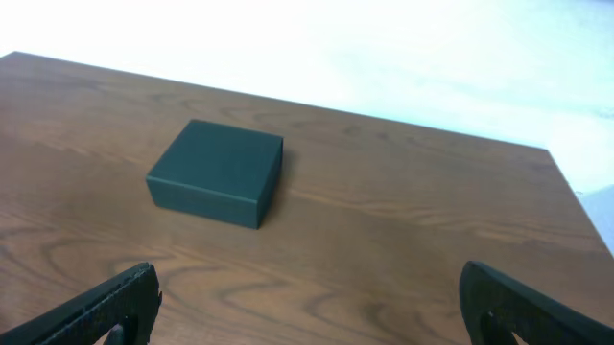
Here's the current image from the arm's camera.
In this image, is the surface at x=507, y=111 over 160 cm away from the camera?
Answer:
nope
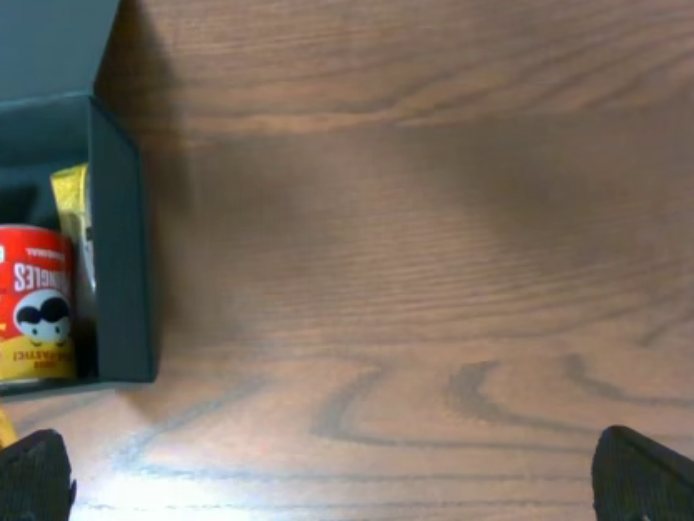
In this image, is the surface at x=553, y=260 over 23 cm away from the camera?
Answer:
yep
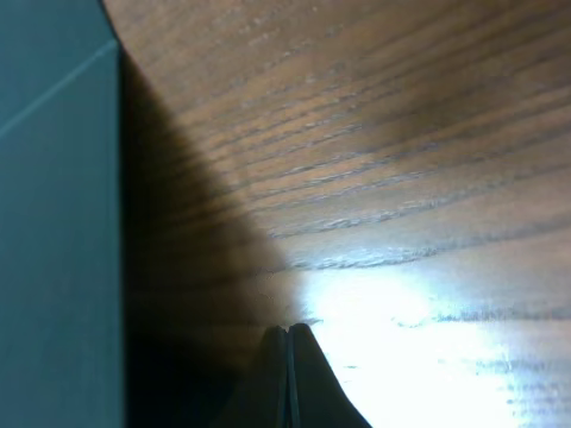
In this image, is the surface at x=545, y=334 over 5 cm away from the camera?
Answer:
yep
